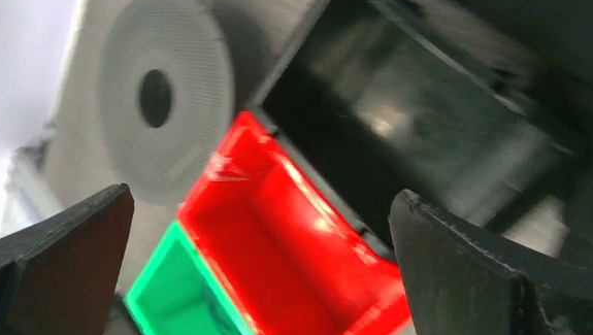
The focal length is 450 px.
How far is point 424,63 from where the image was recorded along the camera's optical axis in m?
0.321

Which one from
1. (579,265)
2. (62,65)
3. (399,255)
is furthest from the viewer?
(62,65)

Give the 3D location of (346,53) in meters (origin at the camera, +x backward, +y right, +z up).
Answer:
(-0.339, 0.037, 0.087)

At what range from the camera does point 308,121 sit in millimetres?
365

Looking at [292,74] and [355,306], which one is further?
[355,306]

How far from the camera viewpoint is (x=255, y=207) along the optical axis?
0.424 meters

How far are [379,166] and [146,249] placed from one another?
12.72 inches

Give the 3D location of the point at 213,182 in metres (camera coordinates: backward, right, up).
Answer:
(-0.356, -0.067, -0.012)

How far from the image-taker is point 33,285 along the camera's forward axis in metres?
0.086

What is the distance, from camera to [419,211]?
126 millimetres

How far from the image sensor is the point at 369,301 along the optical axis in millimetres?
365

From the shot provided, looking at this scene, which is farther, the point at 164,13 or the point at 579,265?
the point at 164,13

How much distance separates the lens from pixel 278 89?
0.319 m

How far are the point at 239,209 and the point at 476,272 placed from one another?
0.340m

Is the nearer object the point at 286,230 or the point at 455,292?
the point at 455,292

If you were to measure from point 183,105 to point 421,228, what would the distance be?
297 millimetres

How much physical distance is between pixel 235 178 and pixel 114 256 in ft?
0.784

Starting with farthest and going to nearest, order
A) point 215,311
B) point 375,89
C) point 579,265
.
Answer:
point 215,311, point 375,89, point 579,265

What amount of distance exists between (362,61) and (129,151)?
24.1cm

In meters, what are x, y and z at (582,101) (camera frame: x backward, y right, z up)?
(-0.252, 0.157, 0.037)

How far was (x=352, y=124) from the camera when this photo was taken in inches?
14.15

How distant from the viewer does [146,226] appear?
0.531 m

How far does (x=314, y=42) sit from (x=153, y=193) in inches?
8.29
